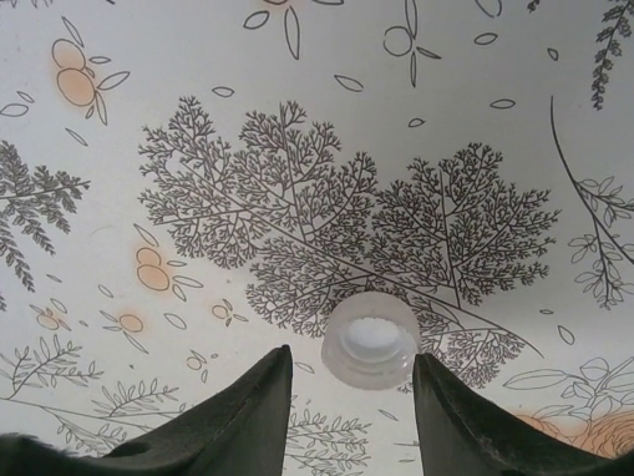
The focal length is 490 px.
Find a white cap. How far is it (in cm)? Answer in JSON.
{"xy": [373, 337], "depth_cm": 15.4}
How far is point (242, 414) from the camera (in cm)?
9.2
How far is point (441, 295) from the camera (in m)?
0.15
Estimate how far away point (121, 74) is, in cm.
12.7
